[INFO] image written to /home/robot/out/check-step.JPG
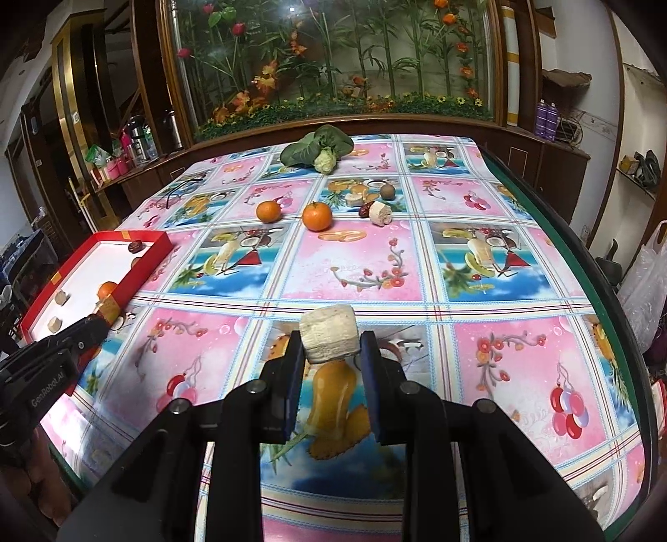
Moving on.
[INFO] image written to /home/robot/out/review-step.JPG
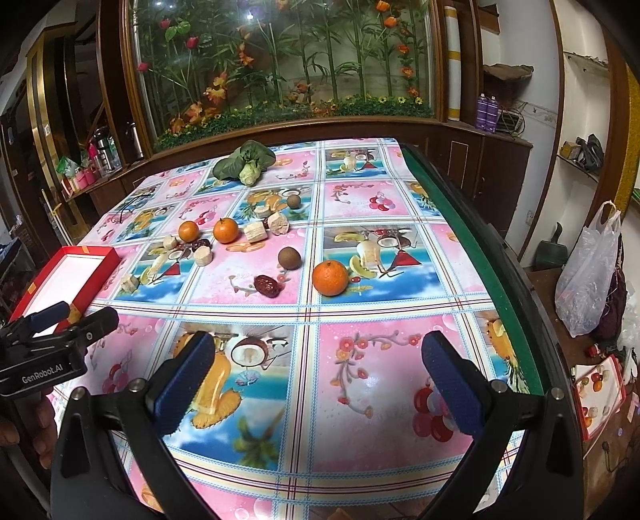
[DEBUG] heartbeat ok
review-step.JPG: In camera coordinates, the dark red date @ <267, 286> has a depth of twenty-three centimetres.
